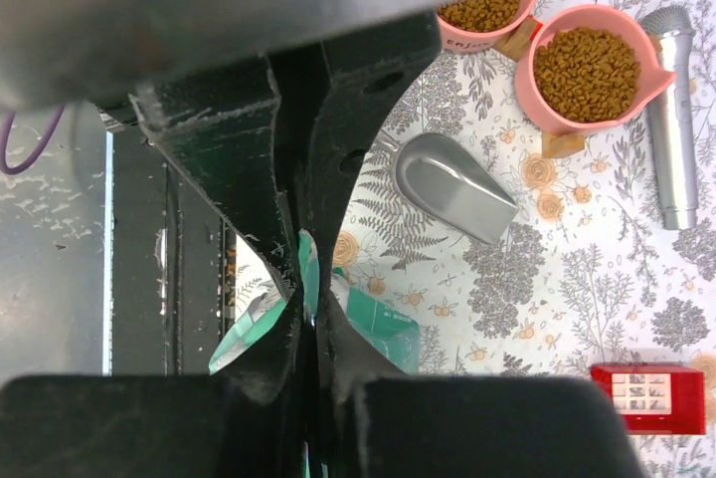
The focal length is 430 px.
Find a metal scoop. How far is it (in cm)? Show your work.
Position in the image: (445, 183)
Edge pixels: (422, 210), (465, 149)
Apparent size = sqrt((465 - 422)**2 + (210 - 149)**2) = 75 px
Actual size ~ 7.6 cm
Distance = focal length * actual size / apparent size = 430 * 7.6 / 75 = 43.6 cm
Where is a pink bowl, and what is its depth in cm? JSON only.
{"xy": [533, 104], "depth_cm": 43.9}
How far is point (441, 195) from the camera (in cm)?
46.8
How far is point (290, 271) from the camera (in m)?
0.136
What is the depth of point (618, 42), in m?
0.438
